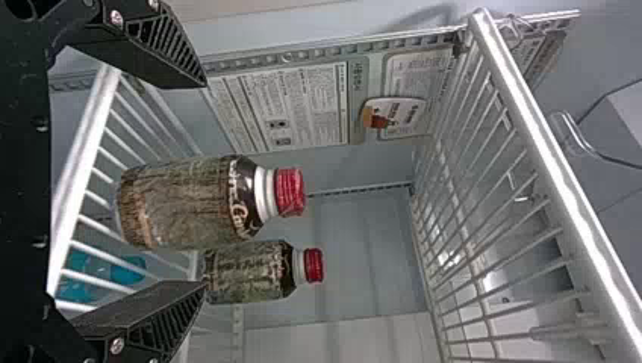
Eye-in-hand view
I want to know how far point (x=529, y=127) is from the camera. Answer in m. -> Approximately 0.189 m.
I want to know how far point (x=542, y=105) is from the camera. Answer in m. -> Approximately 0.376 m.
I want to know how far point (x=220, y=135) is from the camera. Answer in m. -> Approximately 0.378 m.
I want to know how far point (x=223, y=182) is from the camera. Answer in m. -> Approximately 0.221 m.
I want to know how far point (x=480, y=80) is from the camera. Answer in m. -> Approximately 0.249 m.
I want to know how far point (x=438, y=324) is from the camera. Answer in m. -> Approximately 0.433 m.
